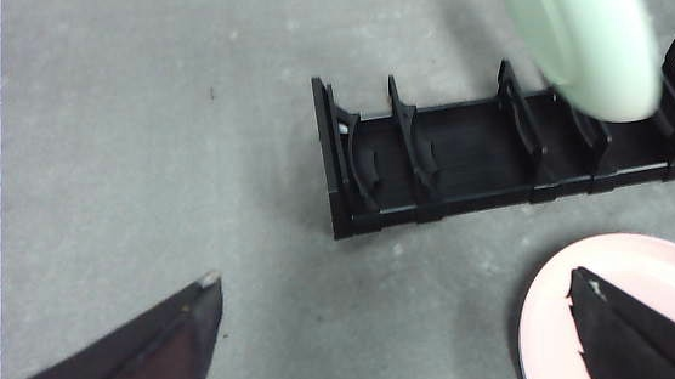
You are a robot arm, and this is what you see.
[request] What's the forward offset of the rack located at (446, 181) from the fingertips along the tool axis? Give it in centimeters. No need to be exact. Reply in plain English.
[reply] Depth-wise, along the approach, the rack located at (446, 181) lies in front of the fingers by 36 cm.
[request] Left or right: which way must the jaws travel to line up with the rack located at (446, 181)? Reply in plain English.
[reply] To bring the tool in line with the rack located at (446, 181), nudge it right.
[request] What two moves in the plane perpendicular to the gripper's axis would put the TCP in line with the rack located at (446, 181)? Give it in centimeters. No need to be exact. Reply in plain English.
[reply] Aligning the claw with the rack located at (446, 181) in gripper coordinates takes 4 cm right and 13 cm down.
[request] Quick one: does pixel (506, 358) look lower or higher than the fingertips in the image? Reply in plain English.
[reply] Pixel (506, 358) is lower in the image.
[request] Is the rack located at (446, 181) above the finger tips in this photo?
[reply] Yes.
